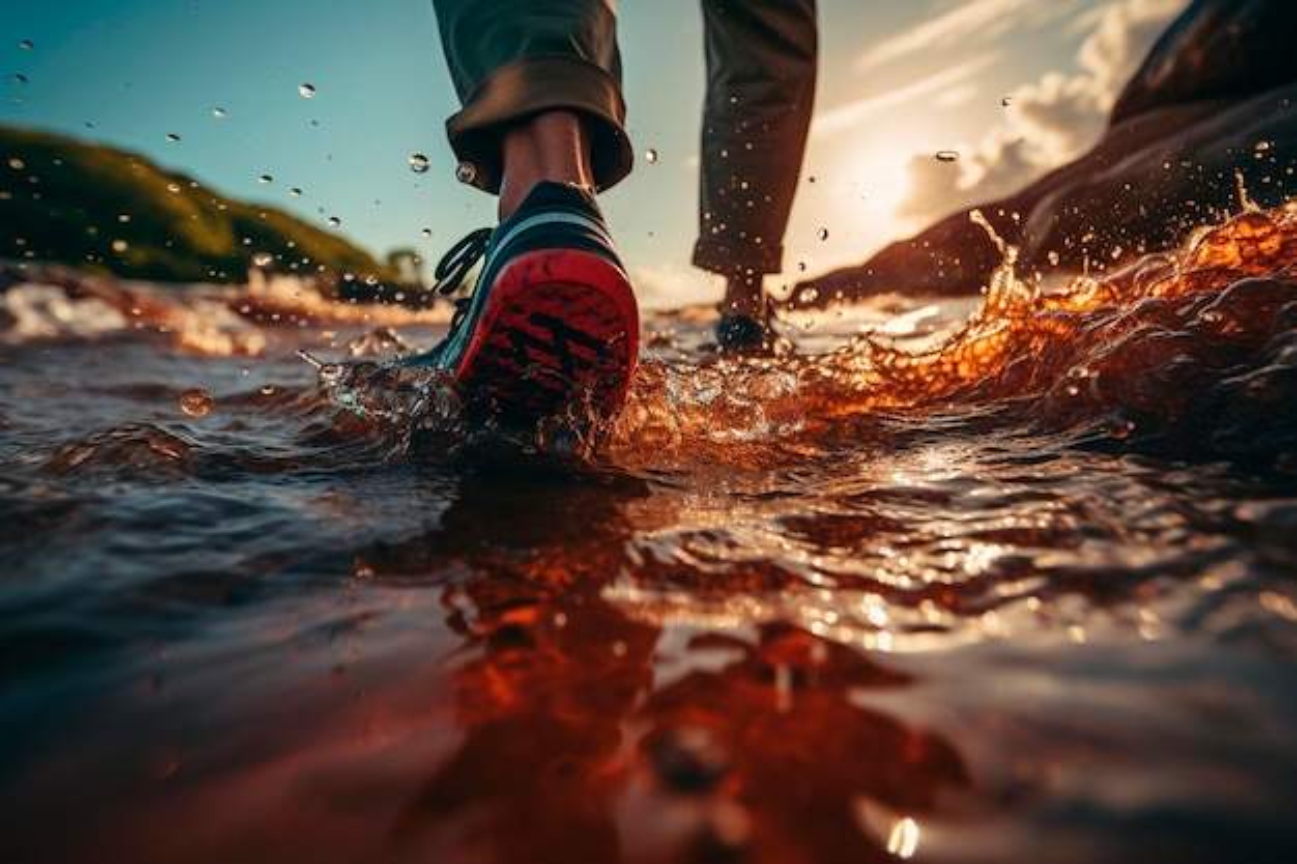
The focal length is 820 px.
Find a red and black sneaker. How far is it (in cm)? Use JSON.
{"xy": [541, 311], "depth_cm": 49.6}
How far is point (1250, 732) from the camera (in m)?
0.215
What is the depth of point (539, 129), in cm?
58.6
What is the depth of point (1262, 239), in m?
0.617
